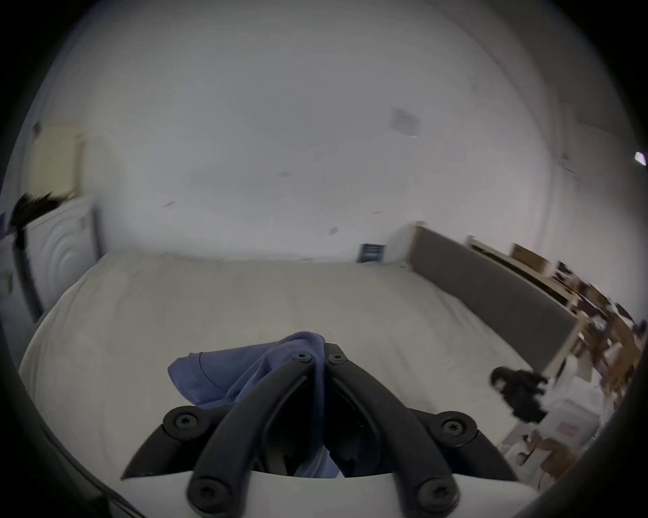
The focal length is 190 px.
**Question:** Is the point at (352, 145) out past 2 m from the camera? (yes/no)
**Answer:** No.

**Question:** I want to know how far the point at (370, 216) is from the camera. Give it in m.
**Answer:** 1.197 m.

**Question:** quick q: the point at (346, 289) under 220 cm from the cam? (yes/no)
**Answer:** Yes.

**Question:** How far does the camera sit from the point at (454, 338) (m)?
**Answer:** 0.616 m.

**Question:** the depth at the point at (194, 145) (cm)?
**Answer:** 74.2 cm.

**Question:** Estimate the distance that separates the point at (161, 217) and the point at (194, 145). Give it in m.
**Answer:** 0.444 m.

